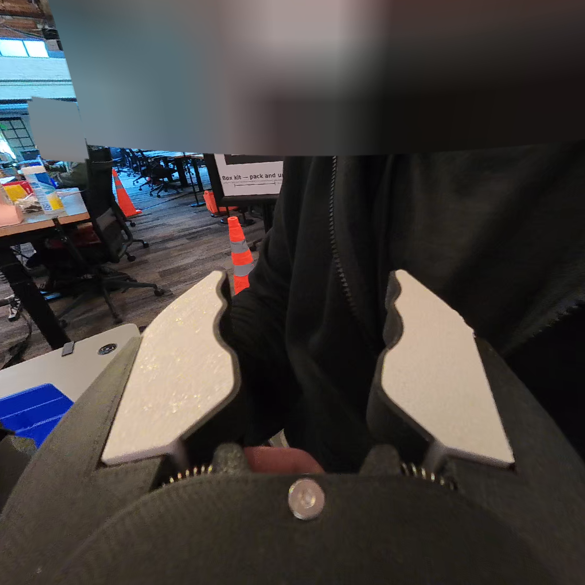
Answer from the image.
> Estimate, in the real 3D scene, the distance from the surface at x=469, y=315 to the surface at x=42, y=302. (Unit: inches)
77.6 inches
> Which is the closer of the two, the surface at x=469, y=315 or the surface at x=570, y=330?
The surface at x=570, y=330
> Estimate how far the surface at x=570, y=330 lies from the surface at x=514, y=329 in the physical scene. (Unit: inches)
0.8 inches
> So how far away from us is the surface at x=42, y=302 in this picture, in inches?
62.2 inches
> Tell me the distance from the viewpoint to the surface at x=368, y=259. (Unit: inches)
8.1 inches
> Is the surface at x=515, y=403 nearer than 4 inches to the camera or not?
Yes
